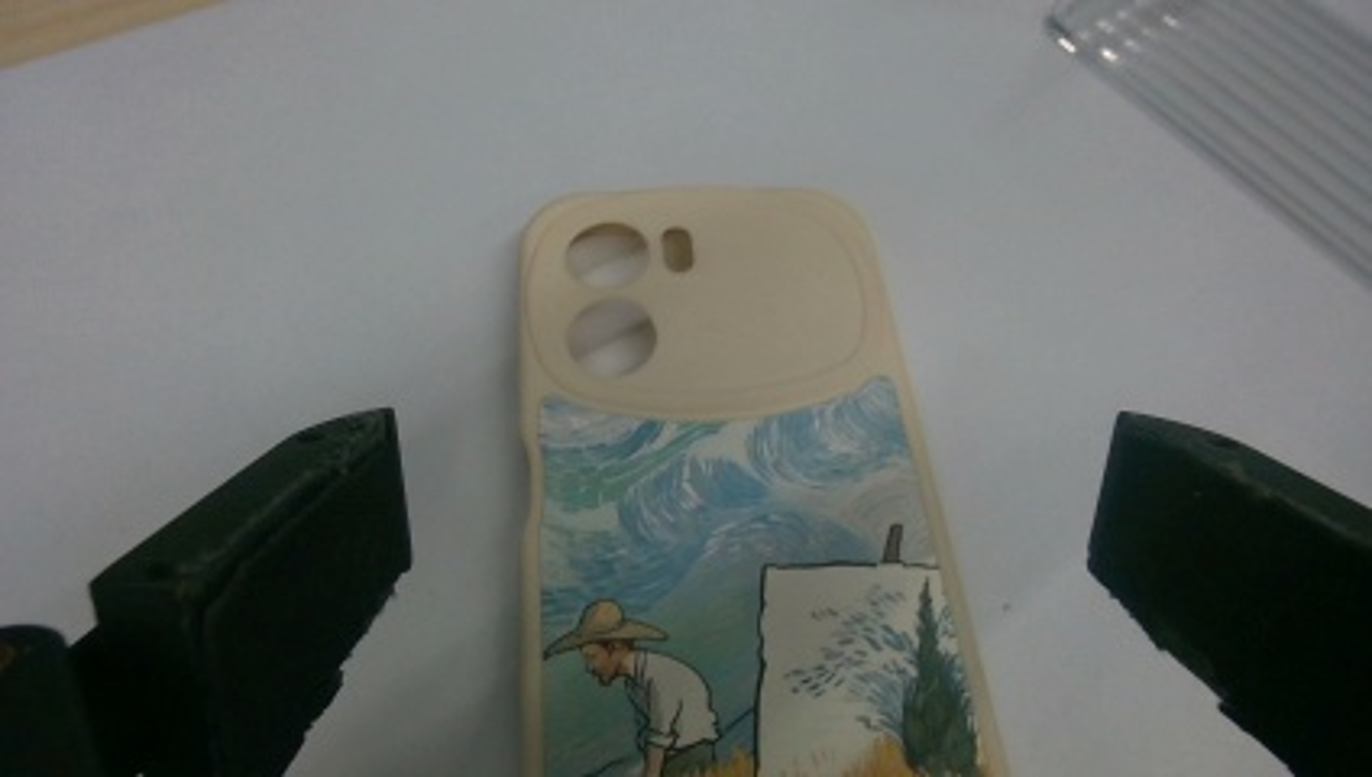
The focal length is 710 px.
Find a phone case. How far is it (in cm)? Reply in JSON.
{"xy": [736, 487], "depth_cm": 13.5}
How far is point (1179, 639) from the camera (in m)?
0.075
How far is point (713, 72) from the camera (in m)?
0.200
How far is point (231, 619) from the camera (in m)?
0.057
